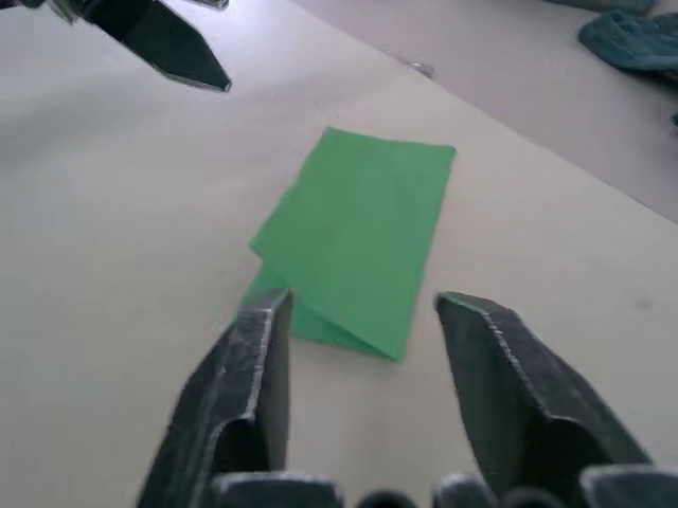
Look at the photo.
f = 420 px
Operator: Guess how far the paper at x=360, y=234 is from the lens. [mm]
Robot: 213
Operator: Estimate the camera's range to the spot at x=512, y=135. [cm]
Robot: 27.8
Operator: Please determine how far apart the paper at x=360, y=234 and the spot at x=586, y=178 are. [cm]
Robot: 14.8
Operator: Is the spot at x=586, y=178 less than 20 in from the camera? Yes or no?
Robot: yes
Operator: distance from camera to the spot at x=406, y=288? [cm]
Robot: 19.2
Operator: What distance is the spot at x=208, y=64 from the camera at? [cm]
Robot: 23.1
